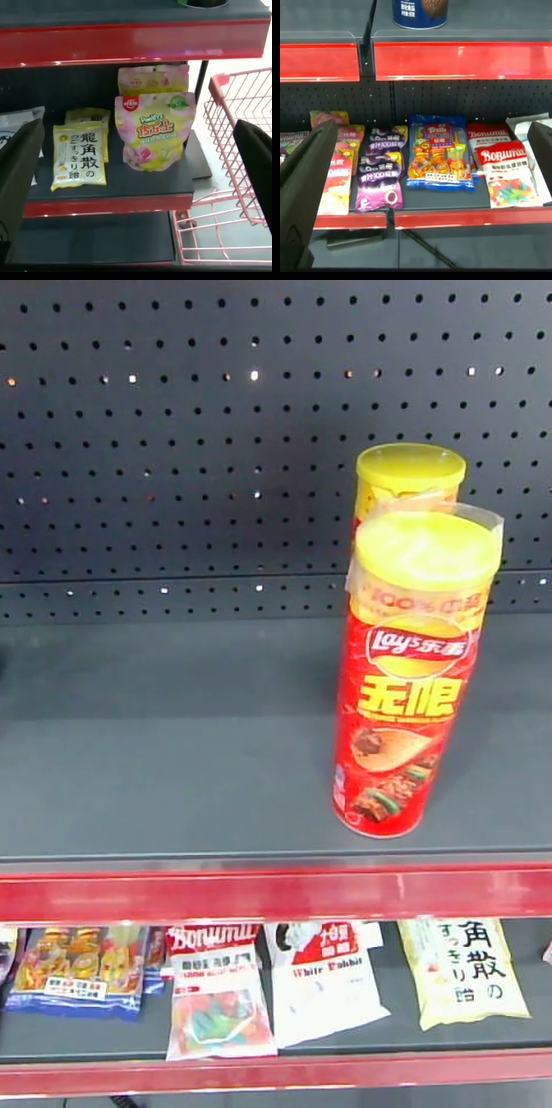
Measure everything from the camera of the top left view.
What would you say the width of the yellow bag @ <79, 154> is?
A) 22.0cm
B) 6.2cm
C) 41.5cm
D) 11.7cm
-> D) 11.7cm
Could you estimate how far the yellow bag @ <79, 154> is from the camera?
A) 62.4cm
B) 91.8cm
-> A) 62.4cm
